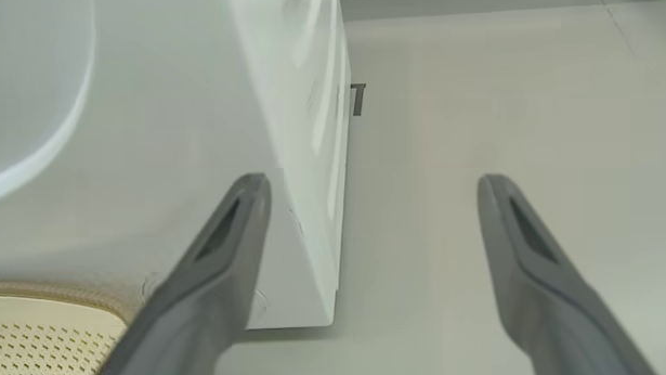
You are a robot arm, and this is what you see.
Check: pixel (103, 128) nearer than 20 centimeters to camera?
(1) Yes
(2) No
2
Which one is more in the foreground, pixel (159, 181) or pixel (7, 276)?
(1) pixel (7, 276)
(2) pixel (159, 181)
2
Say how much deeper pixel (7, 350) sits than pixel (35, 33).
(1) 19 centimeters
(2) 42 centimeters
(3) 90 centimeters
1
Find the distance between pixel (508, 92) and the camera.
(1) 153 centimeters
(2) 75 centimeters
2
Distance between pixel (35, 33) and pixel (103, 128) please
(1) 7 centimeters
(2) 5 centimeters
1
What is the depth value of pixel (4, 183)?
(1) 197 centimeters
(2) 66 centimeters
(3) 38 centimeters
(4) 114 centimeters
3
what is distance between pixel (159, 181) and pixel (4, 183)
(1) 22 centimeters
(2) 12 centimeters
2
